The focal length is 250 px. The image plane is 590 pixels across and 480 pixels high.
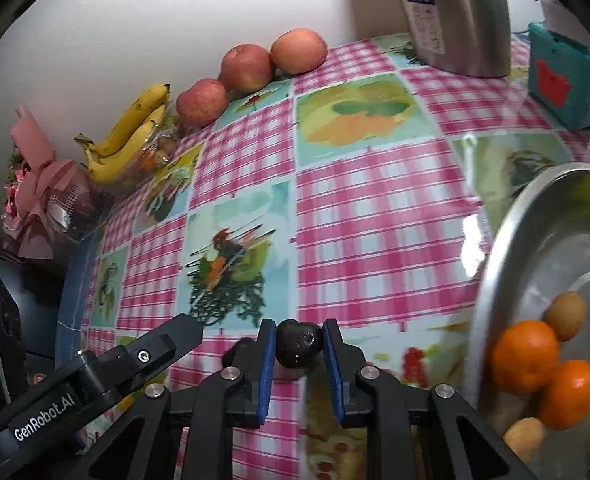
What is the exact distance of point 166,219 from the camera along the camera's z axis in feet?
0.835

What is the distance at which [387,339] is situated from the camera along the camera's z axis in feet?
0.380

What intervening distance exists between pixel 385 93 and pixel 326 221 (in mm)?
145

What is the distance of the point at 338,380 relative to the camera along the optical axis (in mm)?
72

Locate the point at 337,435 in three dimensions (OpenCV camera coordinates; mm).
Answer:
(23, 105, 103)

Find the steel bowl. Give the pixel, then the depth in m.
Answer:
(496, 268), 0.078 m

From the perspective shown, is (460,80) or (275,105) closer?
(460,80)

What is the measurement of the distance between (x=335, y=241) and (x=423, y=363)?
0.291 ft

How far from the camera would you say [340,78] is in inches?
9.10

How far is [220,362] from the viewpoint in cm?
15.3

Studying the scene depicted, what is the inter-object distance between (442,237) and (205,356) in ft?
0.585

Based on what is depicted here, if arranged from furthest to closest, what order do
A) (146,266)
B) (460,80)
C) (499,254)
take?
1. (146,266)
2. (460,80)
3. (499,254)

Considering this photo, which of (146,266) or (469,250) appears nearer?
(469,250)

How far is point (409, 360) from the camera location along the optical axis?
0.348 feet

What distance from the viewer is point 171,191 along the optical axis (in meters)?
0.274

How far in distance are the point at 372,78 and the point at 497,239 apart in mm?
212

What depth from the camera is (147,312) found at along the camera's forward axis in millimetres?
211

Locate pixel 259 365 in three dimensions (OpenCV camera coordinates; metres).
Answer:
(-0.013, 0.044, 0.080)
